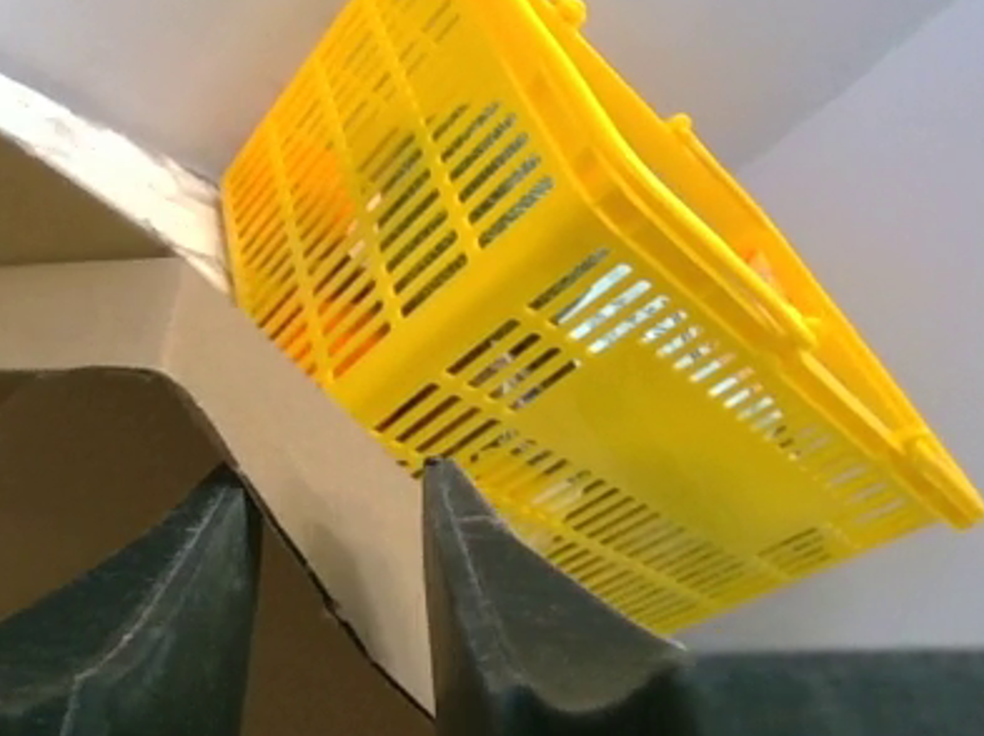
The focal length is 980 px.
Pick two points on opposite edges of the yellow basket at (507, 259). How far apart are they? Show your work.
Real size ≈ 46.5 cm
Opposite edges: (310, 55), (822, 567)
Size in pixels = sqrt((822 - 310)^2 + (567 - 55)^2) = 724 px
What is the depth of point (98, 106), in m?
0.602
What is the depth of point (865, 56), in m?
0.839
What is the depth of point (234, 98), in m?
0.640
